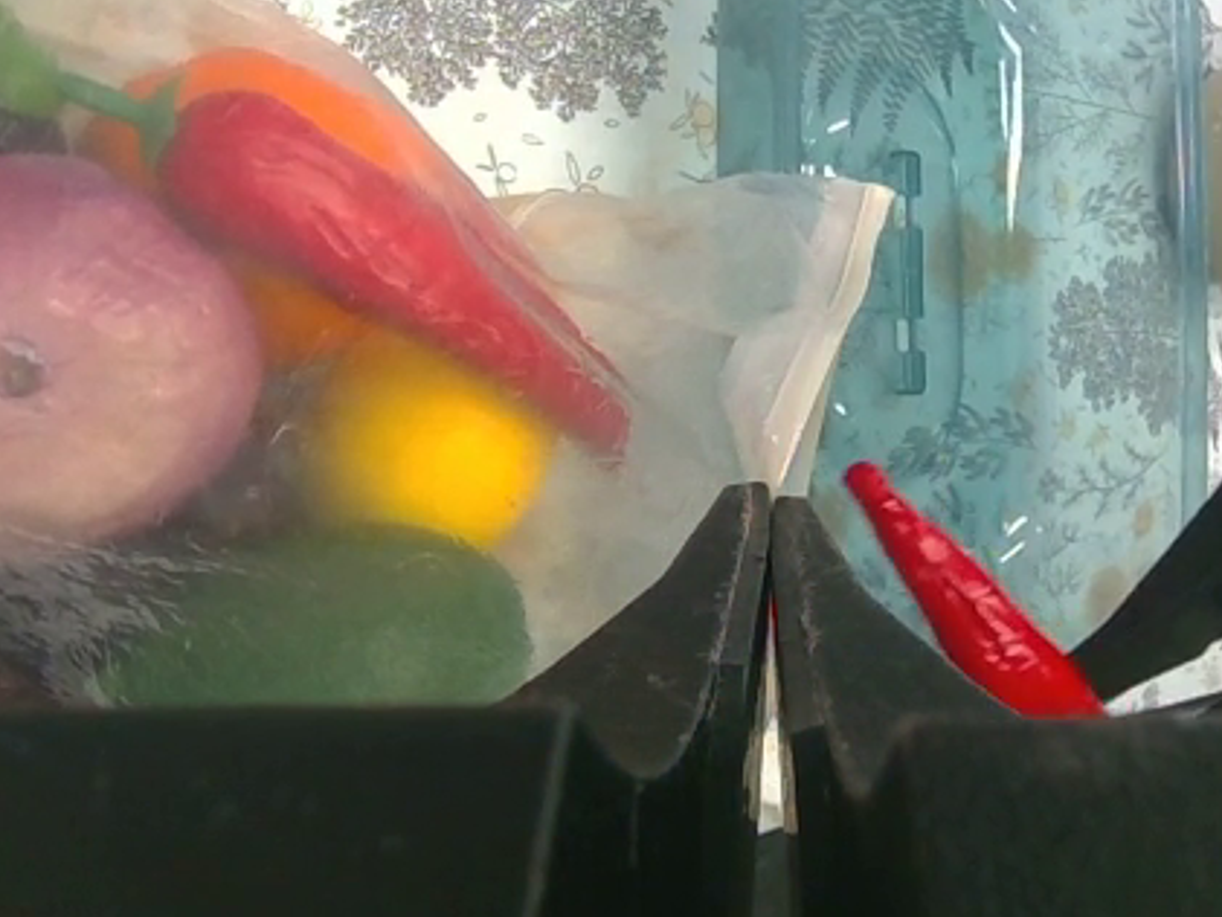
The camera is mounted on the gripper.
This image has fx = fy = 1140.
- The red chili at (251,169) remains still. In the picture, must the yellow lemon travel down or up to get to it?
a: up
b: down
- a
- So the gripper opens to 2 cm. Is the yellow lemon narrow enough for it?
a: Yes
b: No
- b
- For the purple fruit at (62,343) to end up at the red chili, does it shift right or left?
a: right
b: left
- a
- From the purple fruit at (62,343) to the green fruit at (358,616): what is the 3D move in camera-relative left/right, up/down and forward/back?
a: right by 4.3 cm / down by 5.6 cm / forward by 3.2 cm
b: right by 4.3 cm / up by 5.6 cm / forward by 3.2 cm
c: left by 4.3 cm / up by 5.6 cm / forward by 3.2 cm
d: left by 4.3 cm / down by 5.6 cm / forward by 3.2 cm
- a
